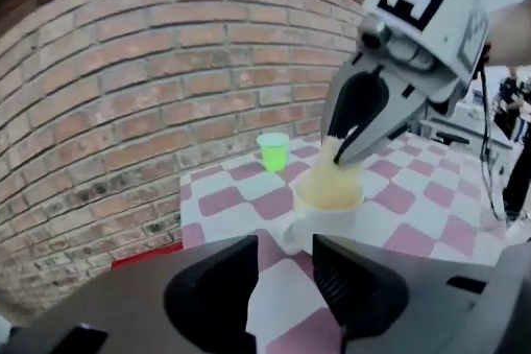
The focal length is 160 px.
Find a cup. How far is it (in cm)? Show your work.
Location: (273, 144)
Endpoints: (273, 133), (273, 171)
Apparent size = 171 - 133 = 38 px
Actual size ≈ 9.6 cm
Distance from the camera = focal length * actual size / apparent size = 160 * 9.6 / 38 = 40.4 cm
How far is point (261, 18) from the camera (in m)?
0.34
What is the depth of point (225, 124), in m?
0.41
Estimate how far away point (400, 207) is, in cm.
25.1
